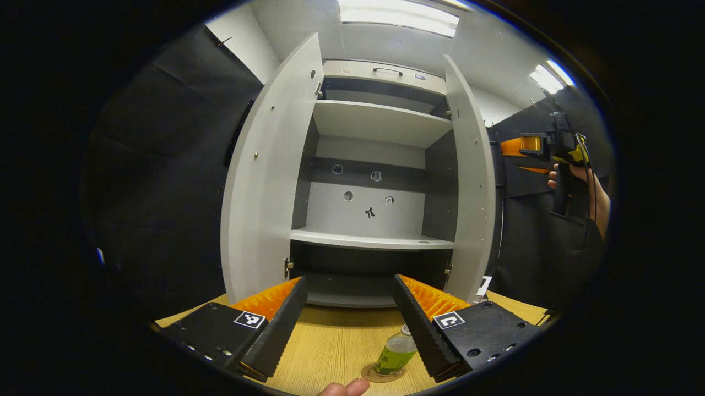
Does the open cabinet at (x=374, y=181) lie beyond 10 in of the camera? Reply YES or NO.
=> YES.
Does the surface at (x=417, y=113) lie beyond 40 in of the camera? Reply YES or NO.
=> NO.
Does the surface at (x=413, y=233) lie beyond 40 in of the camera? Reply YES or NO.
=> NO.
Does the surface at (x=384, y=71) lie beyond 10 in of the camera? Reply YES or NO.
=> YES.
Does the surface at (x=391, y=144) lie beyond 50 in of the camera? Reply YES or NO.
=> NO.
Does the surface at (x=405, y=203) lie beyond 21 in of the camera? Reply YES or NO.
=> YES.
